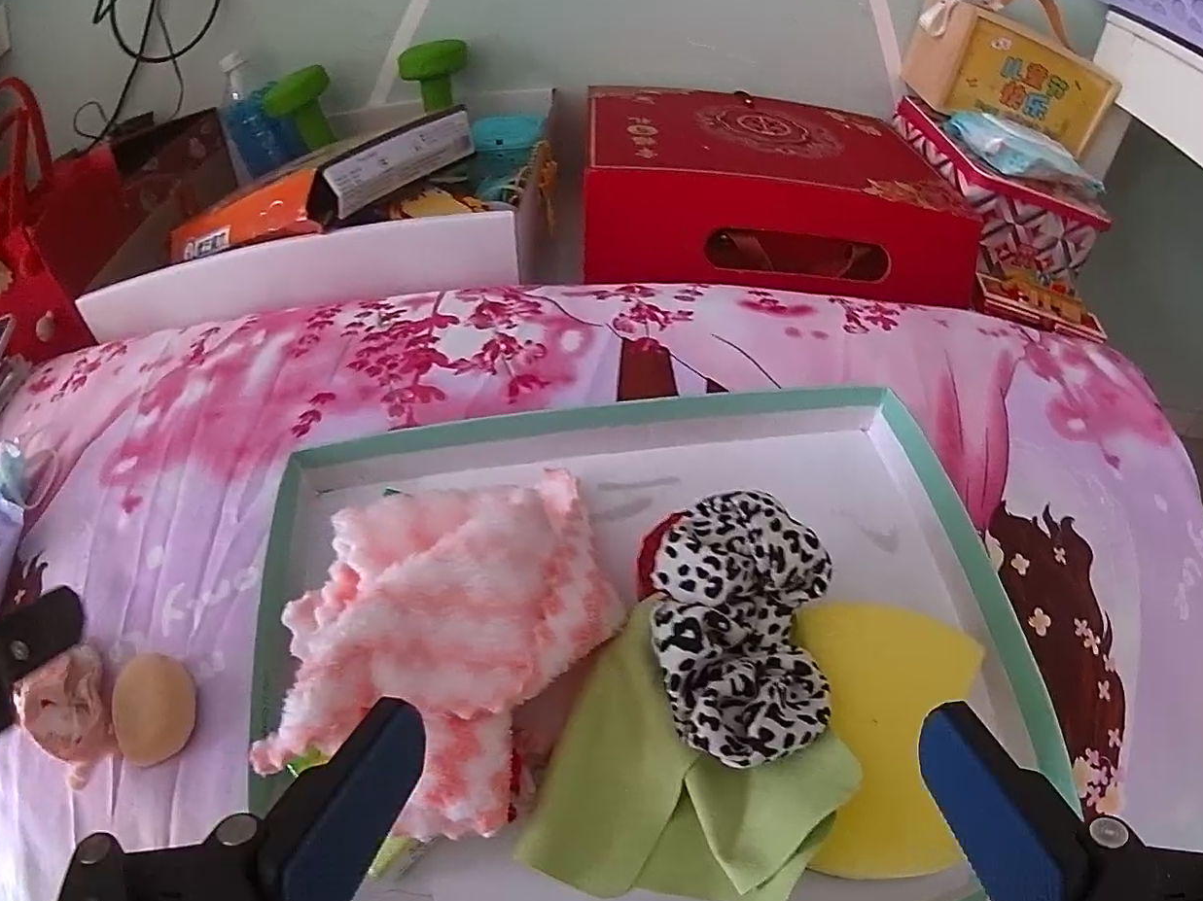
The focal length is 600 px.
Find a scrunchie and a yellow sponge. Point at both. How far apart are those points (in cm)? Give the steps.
Scrunchie: at (740, 564), depth ≈ 18.5 cm
Yellow sponge: at (891, 665), depth ≈ 20.1 cm
Offset across the image ≈ 6.9 cm
Depth offset = 20.1 − 18.5 = 1.6 cm
Distance = √(offset across the image² + depth offset²) = √(6.9² + 1.6²) = 7.1 cm
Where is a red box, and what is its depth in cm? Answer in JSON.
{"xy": [702, 187], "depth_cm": 38.5}
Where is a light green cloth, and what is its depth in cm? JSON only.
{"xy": [632, 810], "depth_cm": 18.8}
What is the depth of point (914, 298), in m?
0.455
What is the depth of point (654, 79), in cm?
50.8
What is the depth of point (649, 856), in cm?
18.6
